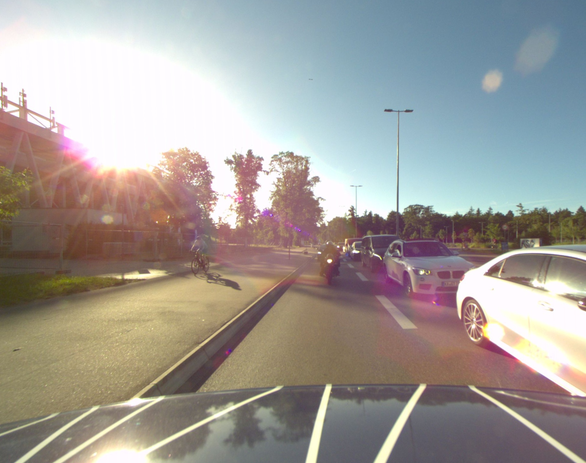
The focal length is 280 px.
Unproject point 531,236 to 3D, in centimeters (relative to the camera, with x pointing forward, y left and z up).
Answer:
(3232, -3113, -52)

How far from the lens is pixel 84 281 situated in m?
10.5

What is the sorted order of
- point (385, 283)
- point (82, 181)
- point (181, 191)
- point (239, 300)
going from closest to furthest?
point (239, 300) → point (385, 283) → point (181, 191) → point (82, 181)

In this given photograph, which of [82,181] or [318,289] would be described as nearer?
[318,289]

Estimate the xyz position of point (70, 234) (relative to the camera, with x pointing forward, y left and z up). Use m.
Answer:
(24.84, 17.34, -0.33)

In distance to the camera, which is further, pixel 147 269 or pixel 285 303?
pixel 147 269

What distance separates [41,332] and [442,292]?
7.76 metres

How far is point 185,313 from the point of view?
631 cm

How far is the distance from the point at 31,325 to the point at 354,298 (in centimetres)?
689

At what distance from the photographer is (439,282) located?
6314mm

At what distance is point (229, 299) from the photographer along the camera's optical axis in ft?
25.2

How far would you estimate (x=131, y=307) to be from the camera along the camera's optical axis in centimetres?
693

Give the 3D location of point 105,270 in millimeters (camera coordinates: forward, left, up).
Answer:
(15304, 9221, -1975)

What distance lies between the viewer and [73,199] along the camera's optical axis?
8323 centimetres

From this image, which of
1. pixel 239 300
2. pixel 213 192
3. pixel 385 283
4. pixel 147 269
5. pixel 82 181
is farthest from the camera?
pixel 82 181

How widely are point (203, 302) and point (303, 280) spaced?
5479 millimetres

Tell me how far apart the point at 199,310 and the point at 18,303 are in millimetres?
4444

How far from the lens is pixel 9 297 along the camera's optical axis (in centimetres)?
775

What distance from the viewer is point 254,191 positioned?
53750mm

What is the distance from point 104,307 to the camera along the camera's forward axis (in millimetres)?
7054

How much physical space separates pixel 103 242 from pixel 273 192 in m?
49.3

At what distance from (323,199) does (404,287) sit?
54.4 m

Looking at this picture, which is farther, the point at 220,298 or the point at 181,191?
the point at 181,191
